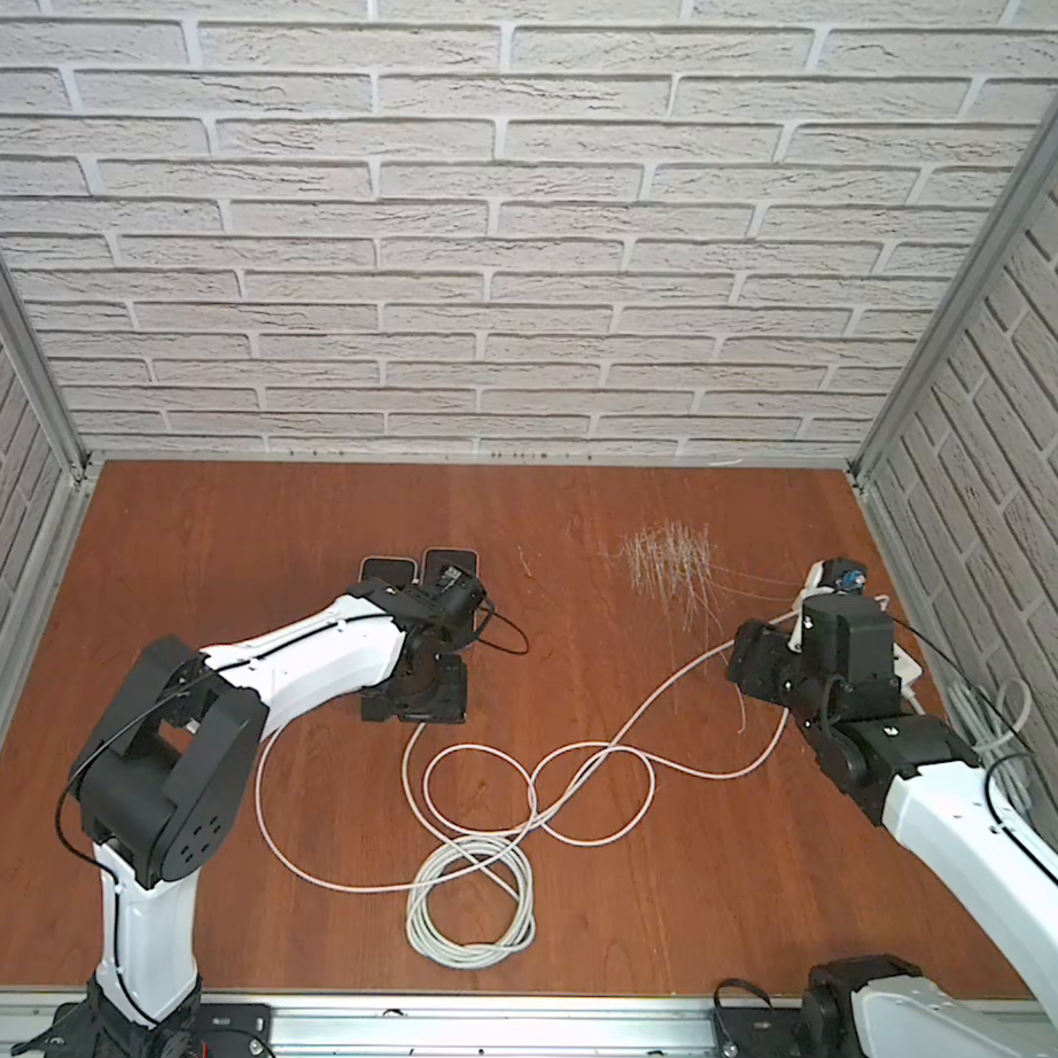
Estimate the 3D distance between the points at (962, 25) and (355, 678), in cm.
86.3
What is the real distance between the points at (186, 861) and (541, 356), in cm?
82.2
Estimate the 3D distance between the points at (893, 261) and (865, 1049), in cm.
85.7
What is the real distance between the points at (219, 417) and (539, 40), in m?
0.650
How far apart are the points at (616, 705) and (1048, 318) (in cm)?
63.8
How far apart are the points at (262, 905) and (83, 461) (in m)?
0.725
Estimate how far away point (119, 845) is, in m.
0.516
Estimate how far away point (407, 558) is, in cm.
110.5
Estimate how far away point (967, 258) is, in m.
1.001
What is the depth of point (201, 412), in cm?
120.6
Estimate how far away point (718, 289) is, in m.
1.050
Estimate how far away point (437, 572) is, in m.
0.783
